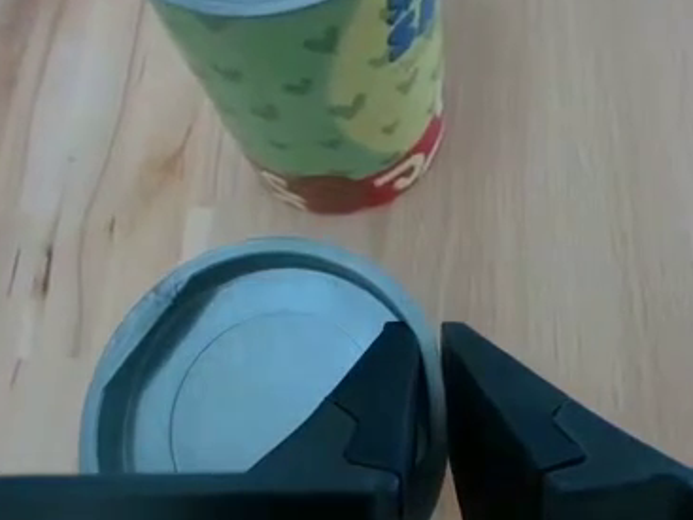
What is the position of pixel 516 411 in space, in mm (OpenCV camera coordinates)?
(20, 18, 72)

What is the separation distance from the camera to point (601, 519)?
4.7 centimetres

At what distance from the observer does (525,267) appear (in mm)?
165

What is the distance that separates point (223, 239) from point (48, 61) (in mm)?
188

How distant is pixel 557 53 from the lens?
0.186 metres

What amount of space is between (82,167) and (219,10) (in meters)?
0.310

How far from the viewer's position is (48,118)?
0.392 metres

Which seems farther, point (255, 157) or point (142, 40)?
point (142, 40)

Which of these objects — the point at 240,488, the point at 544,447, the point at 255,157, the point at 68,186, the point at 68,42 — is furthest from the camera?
the point at 68,42

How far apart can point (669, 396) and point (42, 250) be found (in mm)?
336

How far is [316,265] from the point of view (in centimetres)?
11.8

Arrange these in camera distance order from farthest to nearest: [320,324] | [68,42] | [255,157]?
[68,42] > [255,157] > [320,324]

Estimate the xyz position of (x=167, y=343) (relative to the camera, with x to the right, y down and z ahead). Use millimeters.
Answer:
(-35, 16, 120)

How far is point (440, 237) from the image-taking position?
17.2 cm

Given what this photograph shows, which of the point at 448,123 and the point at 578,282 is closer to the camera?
the point at 578,282

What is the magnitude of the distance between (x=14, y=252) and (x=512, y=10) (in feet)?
1.021

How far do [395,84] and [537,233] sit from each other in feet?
0.210

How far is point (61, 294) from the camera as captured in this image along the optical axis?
0.350m

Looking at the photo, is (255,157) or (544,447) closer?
(544,447)

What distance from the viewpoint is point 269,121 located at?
0.134 metres

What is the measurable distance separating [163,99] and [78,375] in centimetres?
17.2

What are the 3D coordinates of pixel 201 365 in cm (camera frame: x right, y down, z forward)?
(-2.8, 2.0, 11.9)

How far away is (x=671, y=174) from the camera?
0.167 metres
